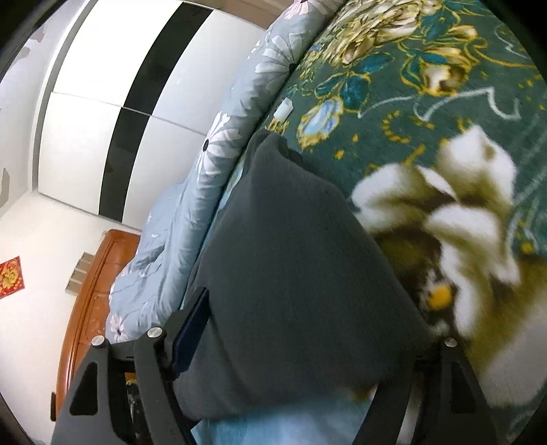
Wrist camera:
<question>Can you tell if the spot at pixel (440, 250) is more than 0.03 metres away from the camera? Write 1 for yes and 0 for no.</question>
<answer>1</answer>
<question>So how far away from us is the spot at pixel (370, 227) in this picture? Report lengths in m. Tell me briefly.</question>
<answer>0.116 metres from the camera.</answer>
<question>How far back from the spot at pixel (449, 178) is the spot at pixel (373, 207) along the optical axis? Report lengths in m. Tell me briefly.</question>
<answer>The spot at pixel (373, 207) sits 0.043 metres further back.</answer>
<question>I'd like the distance from the camera to the spot at pixel (171, 107). Report lengths in m. Tell me briefly.</question>
<answer>The spot at pixel (171, 107) sits about 1.256 metres away.</answer>
<question>I want to know how far the spot at pixel (445, 194) is from the camera. Report lengths in m. Tell me briefly.</question>
<answer>The depth is 0.076 metres.</answer>
<question>Estimate, in the real 3D scene, the distance from the spot at pixel (440, 250) to the spot at pixel (171, 107). Report lengths in m. Tell me briefly.</question>
<answer>Somewhere around 1.764 metres.</answer>
